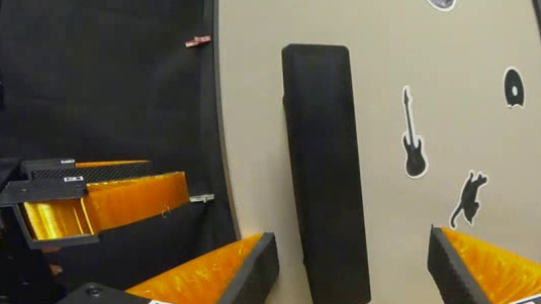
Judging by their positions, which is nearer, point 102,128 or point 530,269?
point 530,269

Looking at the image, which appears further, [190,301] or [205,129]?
[205,129]

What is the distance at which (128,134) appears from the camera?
1224 millimetres

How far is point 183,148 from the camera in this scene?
131.5 centimetres

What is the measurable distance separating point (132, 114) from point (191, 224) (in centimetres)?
55.6

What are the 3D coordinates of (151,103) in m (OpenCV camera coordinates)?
(-0.489, -0.198, 1.239)

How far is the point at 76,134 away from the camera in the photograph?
1.17 metres

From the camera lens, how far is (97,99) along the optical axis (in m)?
1.18

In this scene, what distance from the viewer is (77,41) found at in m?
1.12

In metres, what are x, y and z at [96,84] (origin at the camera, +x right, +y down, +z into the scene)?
(-0.730, -0.265, 1.174)

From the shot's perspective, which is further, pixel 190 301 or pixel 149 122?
pixel 149 122

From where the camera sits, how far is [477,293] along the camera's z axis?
0.08m

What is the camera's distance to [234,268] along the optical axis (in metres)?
0.13

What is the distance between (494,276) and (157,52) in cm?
137.7

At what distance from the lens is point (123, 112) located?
1.21 meters

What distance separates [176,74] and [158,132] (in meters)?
0.28

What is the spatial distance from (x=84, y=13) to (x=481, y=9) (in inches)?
57.38
